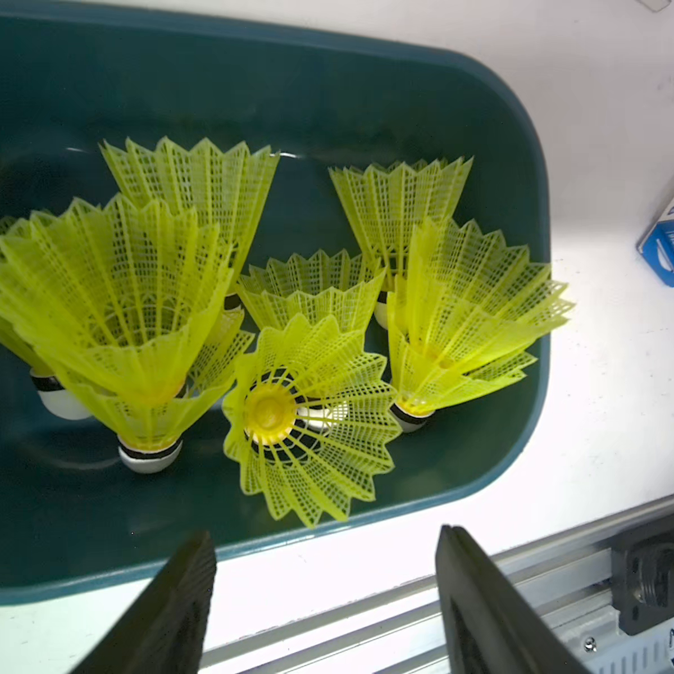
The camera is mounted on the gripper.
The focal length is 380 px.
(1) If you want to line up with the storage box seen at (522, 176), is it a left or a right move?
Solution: right
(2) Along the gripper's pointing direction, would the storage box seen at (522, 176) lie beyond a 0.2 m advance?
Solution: no
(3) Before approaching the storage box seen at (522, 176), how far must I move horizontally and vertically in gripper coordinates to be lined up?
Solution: 0.079 m right; 0.071 m up
